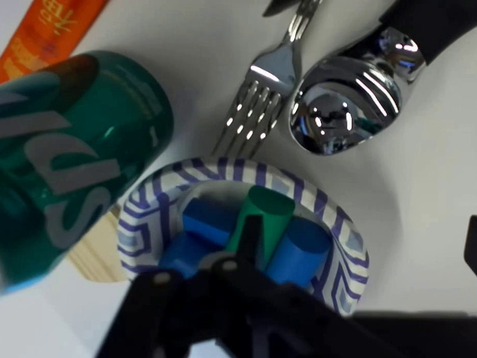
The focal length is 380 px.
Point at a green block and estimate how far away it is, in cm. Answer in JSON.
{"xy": [268, 203], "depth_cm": 22.2}
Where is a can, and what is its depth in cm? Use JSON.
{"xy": [67, 129], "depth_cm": 14.4}
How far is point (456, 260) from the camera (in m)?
0.250
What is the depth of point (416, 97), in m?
0.197
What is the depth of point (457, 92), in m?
0.192
